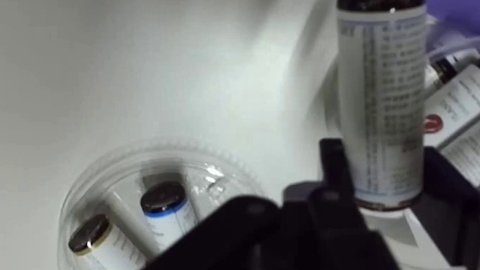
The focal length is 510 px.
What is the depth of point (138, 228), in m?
0.287
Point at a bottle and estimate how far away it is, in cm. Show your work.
Location: (382, 73)
Edge pixels: (337, 68), (426, 69)
Size in pixels = sqrt((426 - 337)^2 + (69 - 68)^2) = 89 px
True size ≈ 2.6 cm
Depth = focal length * true size / size in pixels = 510 * 2.6 / 89 = 14.9 cm
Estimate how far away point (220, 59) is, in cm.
26.0
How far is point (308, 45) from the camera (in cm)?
26.5
